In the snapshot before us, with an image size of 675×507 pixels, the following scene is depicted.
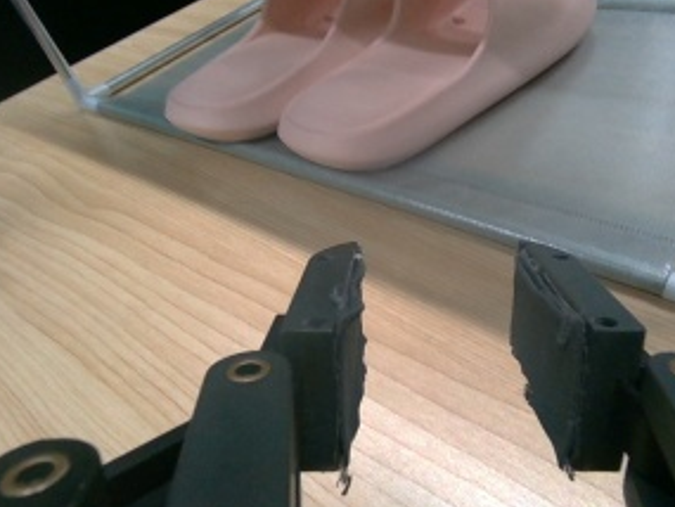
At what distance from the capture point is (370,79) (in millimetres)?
296

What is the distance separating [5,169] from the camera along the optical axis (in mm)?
403

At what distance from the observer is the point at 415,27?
0.334m

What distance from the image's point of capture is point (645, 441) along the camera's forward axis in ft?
0.213

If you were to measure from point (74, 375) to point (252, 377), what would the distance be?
199mm

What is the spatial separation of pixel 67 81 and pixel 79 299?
0.244m

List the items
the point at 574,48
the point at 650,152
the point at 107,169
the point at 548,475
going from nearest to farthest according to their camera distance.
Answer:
the point at 548,475
the point at 650,152
the point at 574,48
the point at 107,169

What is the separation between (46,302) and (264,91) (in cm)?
16.5

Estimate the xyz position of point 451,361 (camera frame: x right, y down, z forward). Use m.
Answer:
(0.043, 0.041, 0.190)

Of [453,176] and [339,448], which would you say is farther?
[453,176]

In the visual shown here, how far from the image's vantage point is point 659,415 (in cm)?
6.1

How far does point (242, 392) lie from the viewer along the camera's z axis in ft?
0.219

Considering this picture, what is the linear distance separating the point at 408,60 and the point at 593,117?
111mm

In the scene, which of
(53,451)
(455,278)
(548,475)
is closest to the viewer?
(53,451)

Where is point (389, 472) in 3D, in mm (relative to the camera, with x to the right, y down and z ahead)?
(17, 72, 168)

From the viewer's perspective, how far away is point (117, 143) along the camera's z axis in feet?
1.283

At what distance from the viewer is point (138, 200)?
1.075 ft

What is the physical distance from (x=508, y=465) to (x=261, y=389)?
0.123 m

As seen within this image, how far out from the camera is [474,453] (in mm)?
164

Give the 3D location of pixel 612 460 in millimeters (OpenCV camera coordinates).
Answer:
(41, 31, 73)

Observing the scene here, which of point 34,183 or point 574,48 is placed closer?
point 574,48

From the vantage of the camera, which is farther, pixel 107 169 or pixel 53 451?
pixel 107 169

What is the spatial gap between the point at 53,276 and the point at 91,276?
0.081 feet
